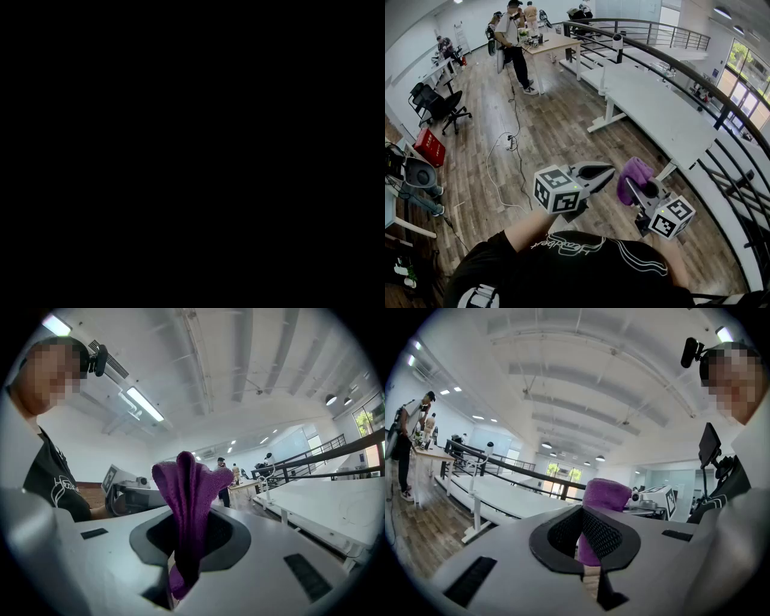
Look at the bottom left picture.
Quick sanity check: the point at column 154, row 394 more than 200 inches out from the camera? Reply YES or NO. NO
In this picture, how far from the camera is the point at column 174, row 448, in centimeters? Around 349.3 centimeters.
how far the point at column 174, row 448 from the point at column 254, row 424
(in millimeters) ~3202 millimeters
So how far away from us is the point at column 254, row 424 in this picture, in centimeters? Around 291.2 centimeters.
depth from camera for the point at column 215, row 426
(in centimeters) Maybe 323.1 centimeters.
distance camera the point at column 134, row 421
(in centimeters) Maybe 259.7 centimeters.
